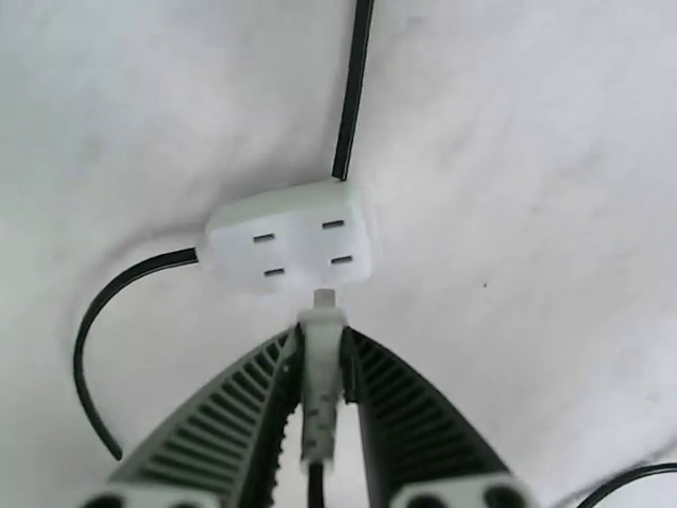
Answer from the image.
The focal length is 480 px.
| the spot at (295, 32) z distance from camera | 15.2 centimetres |
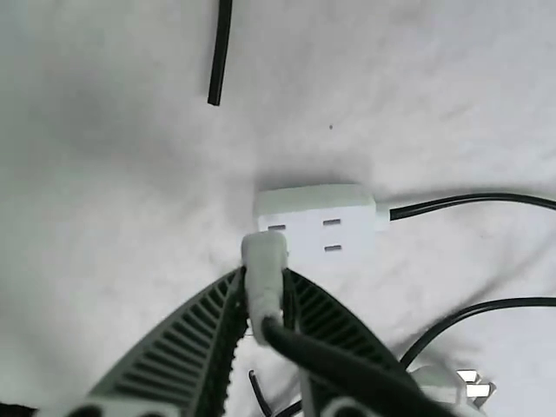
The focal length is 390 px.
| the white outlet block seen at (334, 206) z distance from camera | 17.9 centimetres |
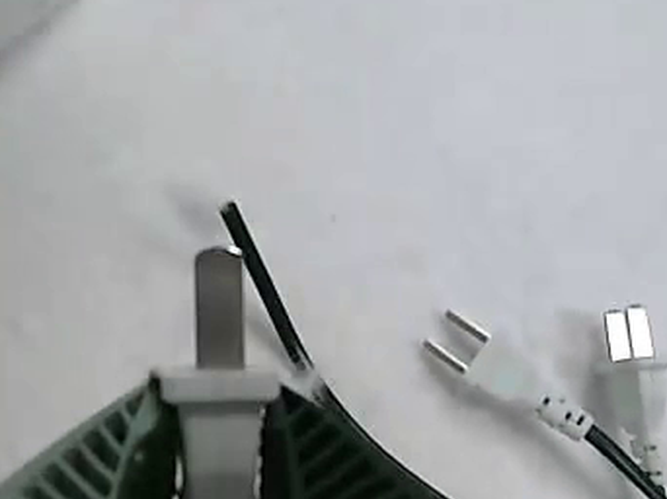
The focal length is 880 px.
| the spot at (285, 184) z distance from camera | 29.6 centimetres |
